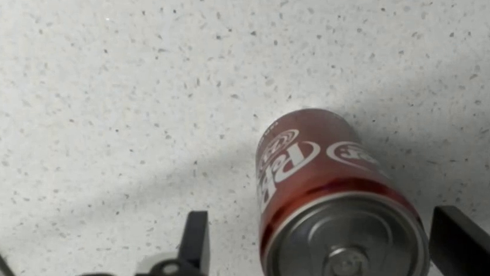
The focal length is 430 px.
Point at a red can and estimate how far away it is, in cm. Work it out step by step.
Location: (344, 254)
Endpoints: (261, 217), (415, 210)
Apparent size = √((415 − 261)² + (217 − 210)²) = 154 px
Physical size ≈ 5.0 cm
Depth = focal length × physical size ÷ apparent size = 430 × 5.0 ÷ 154 = 14.0 cm
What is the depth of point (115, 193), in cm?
24.7
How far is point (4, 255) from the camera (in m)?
0.265
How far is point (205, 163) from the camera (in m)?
0.239
